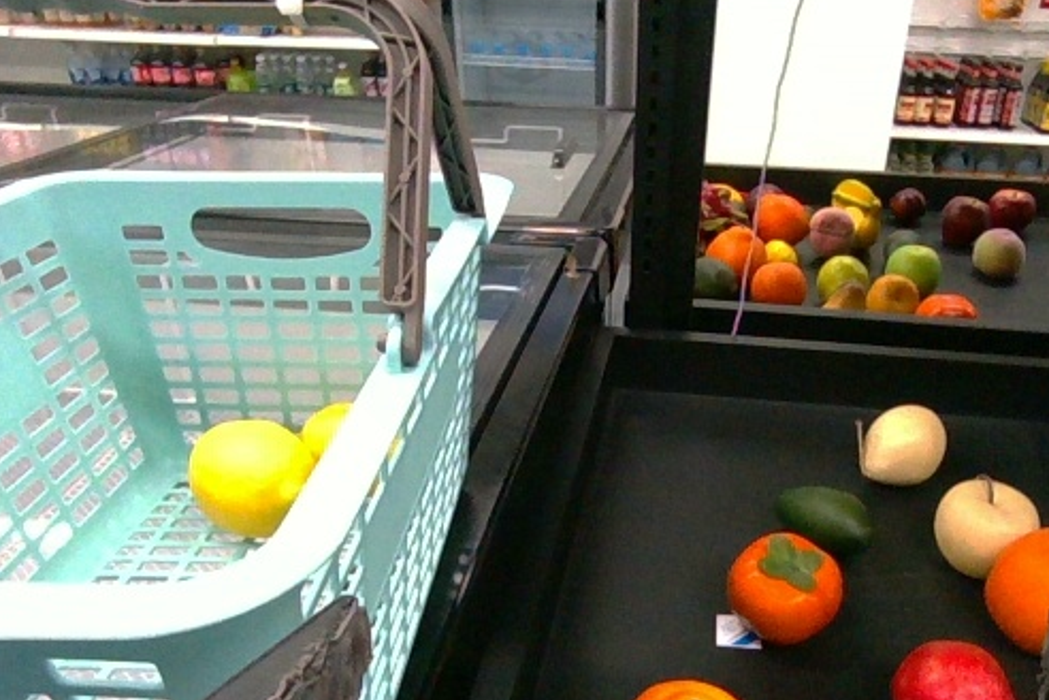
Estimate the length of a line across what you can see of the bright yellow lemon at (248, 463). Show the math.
Physical size: about 6.4 cm
Endpoints: (215, 523), (273, 421)
Apparent size = sqrt((273 - 215)^2 + (523 - 421)^2) = 117 px
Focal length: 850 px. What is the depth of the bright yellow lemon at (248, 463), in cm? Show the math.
Distance from the camera = focal length * physical size / apparent size = 850 * 6.4 / 117 = 46.5 cm
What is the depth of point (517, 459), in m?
0.58
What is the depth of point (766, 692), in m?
0.61
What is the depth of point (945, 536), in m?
0.71
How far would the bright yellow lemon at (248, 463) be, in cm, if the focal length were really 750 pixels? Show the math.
Distance from the camera = focal length * physical size / apparent size = 750 * 6.4 / 117 = 41.0 cm
